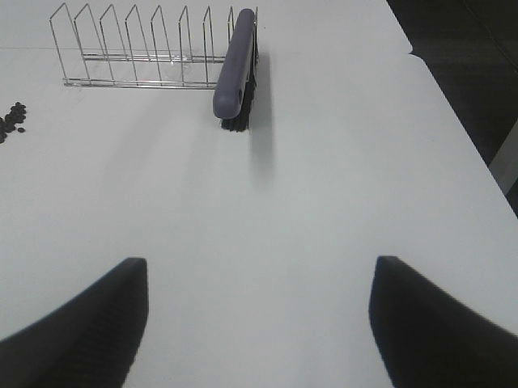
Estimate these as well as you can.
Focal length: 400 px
| the brush at pixel [235, 69] vertical offset from gripper line, tool frame | 2.4 centimeters up. |
| forward reach from the fingertips to the brush at pixel [235, 69] | 38.7 centimeters. |
| left or right from the jaws to the brush at pixel [235, 69] | Left. |
